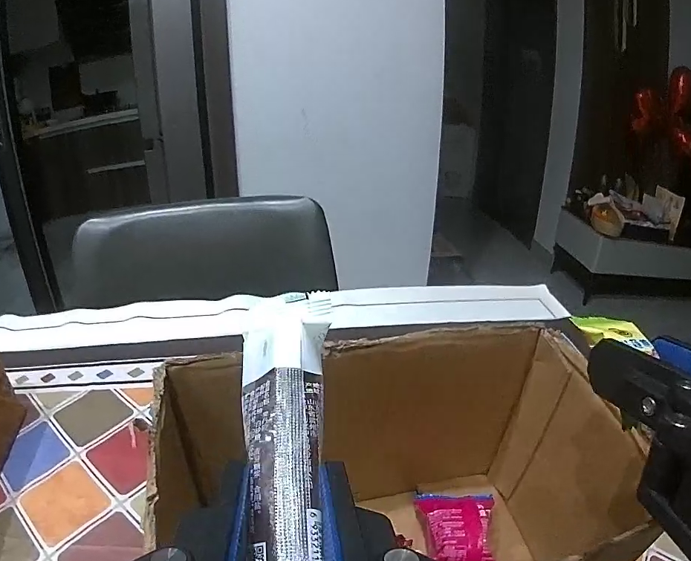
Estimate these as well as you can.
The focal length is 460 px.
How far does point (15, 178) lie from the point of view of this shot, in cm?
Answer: 117 cm
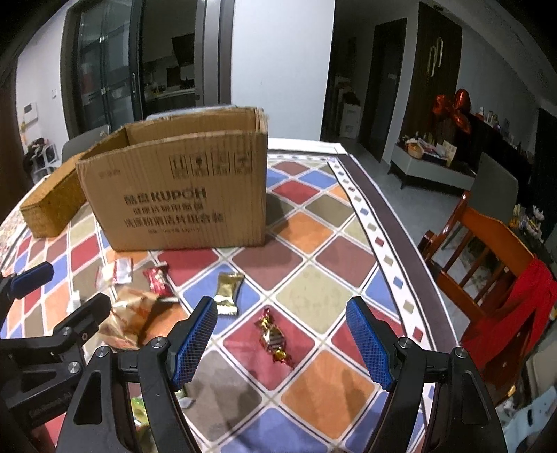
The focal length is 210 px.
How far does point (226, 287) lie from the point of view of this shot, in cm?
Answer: 22 cm
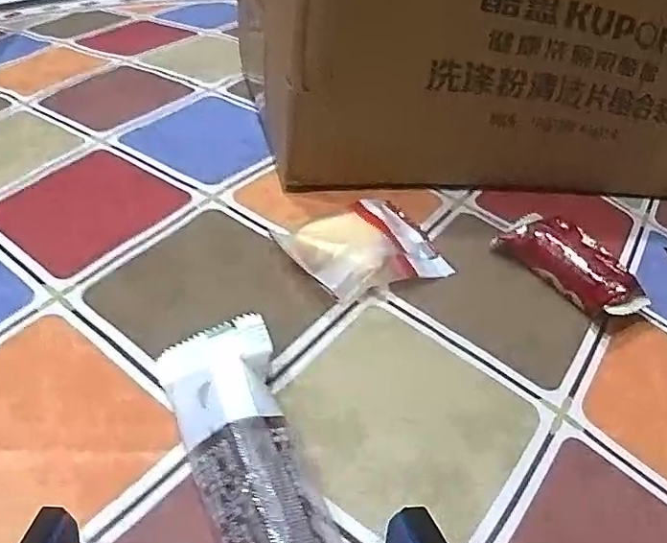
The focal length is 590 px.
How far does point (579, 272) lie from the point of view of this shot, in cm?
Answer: 20 cm
